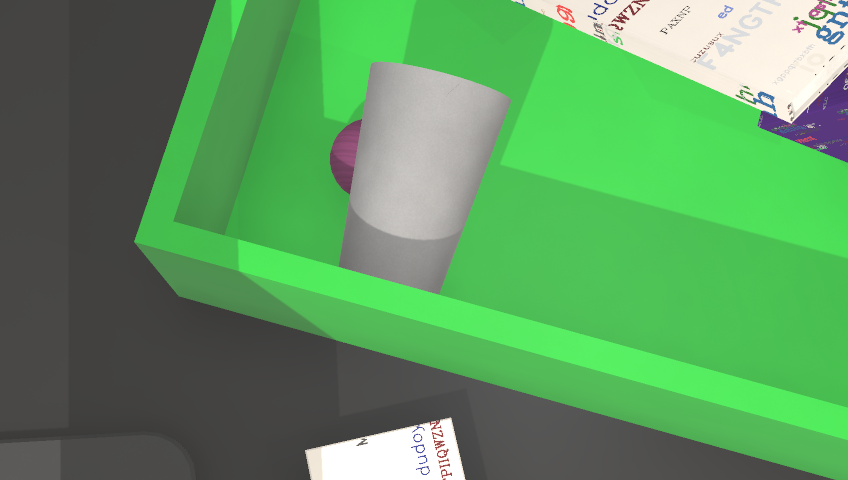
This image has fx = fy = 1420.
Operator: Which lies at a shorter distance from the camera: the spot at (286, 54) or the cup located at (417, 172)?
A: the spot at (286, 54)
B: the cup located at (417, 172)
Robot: B
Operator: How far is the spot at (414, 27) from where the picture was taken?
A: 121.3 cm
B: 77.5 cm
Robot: B
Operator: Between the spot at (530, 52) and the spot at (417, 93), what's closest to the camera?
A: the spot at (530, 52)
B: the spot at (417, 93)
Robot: B
